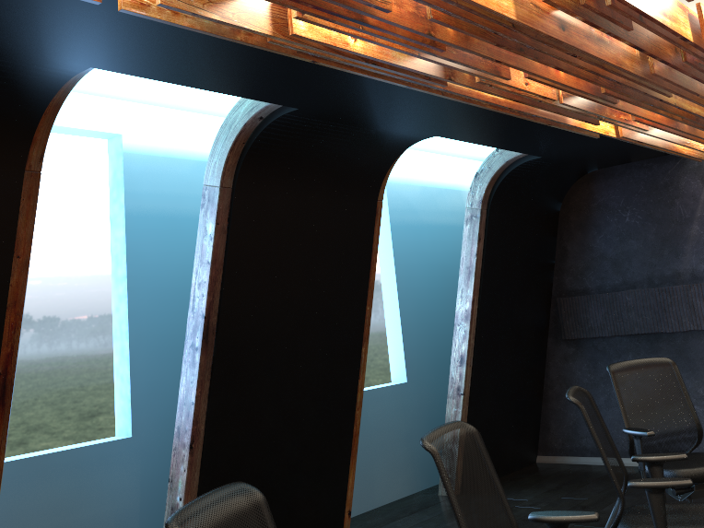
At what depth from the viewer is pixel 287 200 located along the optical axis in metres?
5.81

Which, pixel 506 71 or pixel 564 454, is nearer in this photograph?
pixel 506 71

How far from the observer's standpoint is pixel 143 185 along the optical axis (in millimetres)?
6318

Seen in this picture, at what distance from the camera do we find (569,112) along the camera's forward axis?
5424 mm

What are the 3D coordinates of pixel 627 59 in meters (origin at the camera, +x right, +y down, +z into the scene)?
(1.57, -1.15, 4.46)

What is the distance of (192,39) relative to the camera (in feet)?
11.9

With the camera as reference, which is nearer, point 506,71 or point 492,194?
point 506,71

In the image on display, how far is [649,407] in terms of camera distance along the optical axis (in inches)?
234

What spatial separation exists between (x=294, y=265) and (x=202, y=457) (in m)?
1.42

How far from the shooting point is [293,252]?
5933mm

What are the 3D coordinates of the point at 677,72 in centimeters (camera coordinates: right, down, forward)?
(202, -118, 488)

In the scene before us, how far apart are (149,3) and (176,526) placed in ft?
6.19

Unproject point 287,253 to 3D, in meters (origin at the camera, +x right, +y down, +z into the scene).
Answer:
(-0.46, -0.08, 5.90)

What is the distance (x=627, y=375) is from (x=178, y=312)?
11.1 feet

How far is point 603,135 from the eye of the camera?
22.4 ft

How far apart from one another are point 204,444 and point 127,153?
7.41 ft

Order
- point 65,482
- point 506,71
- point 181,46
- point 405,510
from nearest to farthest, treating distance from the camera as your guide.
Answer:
point 181,46 → point 506,71 → point 65,482 → point 405,510

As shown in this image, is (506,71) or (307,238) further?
(307,238)

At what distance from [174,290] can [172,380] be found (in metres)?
0.67

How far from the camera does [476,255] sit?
7916mm

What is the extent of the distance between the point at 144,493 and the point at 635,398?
355 centimetres

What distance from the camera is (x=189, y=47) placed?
3.75 m

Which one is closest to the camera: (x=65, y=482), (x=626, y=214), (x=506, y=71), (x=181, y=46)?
(x=181, y=46)
